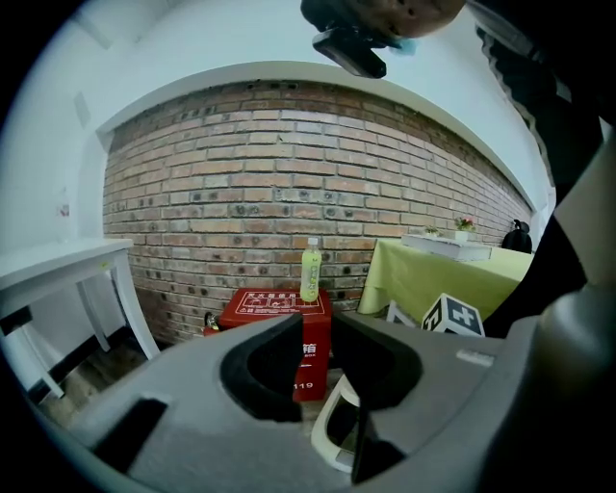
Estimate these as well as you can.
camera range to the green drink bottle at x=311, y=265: 0.456 m
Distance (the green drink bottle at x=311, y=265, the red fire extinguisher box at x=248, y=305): 0.251 m
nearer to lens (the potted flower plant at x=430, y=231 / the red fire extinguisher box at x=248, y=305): the red fire extinguisher box
